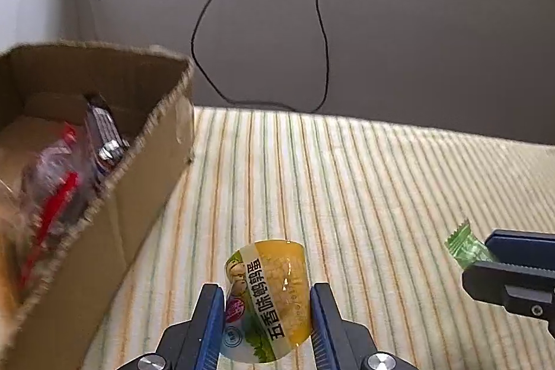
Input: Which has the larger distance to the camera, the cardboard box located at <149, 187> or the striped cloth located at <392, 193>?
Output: The striped cloth.
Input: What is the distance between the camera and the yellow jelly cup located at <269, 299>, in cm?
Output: Roughly 11.5 centimetres.
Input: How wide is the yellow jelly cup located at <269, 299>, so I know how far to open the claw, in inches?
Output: Roughly 1.1 inches.
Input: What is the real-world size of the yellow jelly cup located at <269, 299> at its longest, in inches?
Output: Roughly 1.6 inches.
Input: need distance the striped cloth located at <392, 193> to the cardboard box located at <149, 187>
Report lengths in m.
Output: Roughly 0.149 metres.
